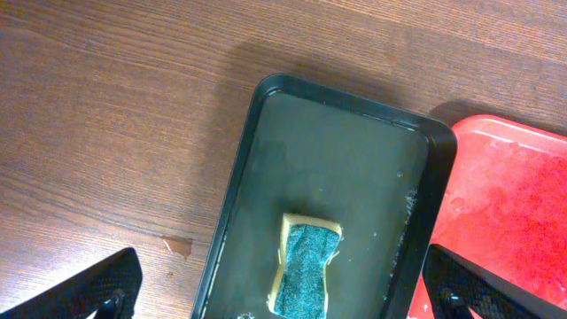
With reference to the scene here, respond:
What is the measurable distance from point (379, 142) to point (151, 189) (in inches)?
9.28

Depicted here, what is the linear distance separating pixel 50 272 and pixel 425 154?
40.0 centimetres

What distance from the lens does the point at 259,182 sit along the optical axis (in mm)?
289

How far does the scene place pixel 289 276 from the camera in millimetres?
267

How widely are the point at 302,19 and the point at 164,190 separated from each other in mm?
223

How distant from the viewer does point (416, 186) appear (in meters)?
0.29

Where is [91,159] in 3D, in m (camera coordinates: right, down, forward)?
(-0.194, -0.001, 0.286)

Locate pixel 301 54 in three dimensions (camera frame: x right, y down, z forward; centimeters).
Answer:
(1.7, -10.7, 29.1)

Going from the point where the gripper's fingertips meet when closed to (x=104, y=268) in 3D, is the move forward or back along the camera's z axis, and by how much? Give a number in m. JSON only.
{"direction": "back", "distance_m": 0.018}

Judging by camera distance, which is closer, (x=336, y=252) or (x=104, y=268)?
(x=104, y=268)

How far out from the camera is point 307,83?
0.832ft

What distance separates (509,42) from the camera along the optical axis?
29.8 centimetres

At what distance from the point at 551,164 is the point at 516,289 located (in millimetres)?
329

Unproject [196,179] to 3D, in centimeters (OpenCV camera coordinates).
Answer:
(-8.9, 1.9, 29.0)

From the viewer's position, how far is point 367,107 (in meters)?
0.27

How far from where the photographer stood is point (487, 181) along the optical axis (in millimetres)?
299

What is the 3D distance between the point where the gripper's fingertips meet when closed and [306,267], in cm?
18.3

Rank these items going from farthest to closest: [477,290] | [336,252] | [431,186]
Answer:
[336,252] > [431,186] > [477,290]

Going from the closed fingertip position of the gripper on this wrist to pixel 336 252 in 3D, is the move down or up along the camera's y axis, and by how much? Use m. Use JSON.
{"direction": "down", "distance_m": 0.060}

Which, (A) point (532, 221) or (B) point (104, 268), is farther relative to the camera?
(A) point (532, 221)

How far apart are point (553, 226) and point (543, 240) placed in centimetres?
1.8

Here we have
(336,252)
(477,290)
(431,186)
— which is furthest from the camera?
(336,252)

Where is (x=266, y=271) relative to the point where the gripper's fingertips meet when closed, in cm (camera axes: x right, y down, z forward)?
(-1.8, 8.0, 19.7)

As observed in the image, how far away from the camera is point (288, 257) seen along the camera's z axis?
26.8 centimetres

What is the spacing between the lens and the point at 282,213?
0.954 feet

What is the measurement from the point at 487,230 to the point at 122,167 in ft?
1.26

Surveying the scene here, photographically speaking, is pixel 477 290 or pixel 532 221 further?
pixel 532 221
